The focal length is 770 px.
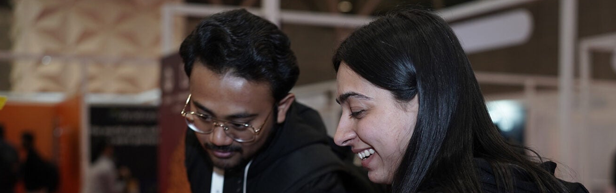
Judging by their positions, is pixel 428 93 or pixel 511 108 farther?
pixel 511 108

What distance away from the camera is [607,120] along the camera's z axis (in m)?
12.6

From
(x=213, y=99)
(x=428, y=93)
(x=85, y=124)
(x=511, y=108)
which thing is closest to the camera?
(x=428, y=93)

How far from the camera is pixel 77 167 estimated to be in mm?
8896

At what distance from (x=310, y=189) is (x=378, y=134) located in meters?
0.55

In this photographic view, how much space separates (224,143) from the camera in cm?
169

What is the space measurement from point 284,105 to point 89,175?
16.3 ft

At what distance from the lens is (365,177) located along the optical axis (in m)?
1.85

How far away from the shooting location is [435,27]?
1160 mm

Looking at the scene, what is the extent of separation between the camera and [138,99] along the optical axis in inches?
380

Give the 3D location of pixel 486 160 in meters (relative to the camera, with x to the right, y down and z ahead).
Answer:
(0.25, 0.09, 1.08)

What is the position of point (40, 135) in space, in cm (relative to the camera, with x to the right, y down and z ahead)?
(-333, 48, 984)

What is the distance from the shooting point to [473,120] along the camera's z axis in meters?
1.13

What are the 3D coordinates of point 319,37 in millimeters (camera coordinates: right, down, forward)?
(91, -459, 6060)

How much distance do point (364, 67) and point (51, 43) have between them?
833 centimetres

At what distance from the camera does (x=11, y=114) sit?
9.53 metres

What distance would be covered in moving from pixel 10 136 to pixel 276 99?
8.60m

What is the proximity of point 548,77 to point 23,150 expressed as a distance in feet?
31.3

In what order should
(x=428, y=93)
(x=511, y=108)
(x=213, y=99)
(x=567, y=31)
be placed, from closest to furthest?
(x=428, y=93) < (x=213, y=99) < (x=567, y=31) < (x=511, y=108)

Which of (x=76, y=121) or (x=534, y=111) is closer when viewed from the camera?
(x=76, y=121)

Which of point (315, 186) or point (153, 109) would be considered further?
point (153, 109)

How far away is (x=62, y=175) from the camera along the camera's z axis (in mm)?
9462

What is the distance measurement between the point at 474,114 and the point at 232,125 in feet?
2.28
